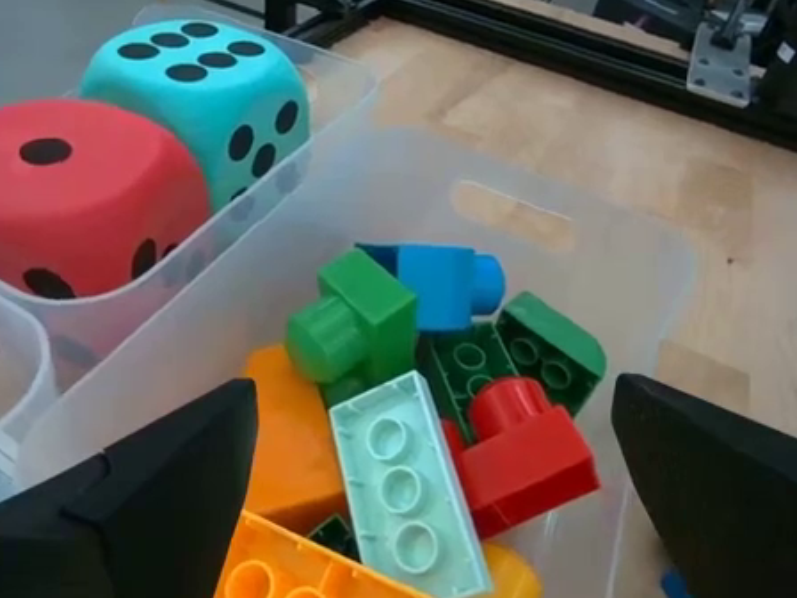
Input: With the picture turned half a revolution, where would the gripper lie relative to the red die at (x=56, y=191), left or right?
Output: left
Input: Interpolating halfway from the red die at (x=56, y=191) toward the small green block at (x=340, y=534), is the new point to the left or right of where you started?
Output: right
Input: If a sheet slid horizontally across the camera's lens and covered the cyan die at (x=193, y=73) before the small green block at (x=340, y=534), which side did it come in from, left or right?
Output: left
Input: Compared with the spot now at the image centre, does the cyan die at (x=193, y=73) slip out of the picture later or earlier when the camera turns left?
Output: later
